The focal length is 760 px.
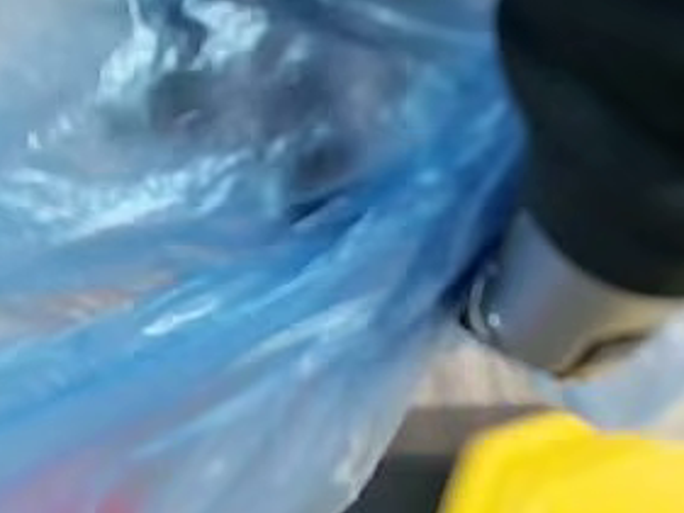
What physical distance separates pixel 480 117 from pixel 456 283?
0.080ft

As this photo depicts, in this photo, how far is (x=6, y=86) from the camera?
0.11 m

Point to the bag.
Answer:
(91,292)

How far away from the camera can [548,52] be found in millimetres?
65

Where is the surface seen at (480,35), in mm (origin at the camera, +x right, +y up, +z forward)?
(20, 31, 105)

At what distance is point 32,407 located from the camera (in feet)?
0.39

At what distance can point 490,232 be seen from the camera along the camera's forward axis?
0.11 m

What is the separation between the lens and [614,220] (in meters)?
0.07

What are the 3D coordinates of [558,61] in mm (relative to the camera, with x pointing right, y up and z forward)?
(19, 17, 64)

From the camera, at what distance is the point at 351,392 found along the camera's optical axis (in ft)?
0.39

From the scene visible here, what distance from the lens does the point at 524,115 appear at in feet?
0.24

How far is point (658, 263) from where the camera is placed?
0.07 metres
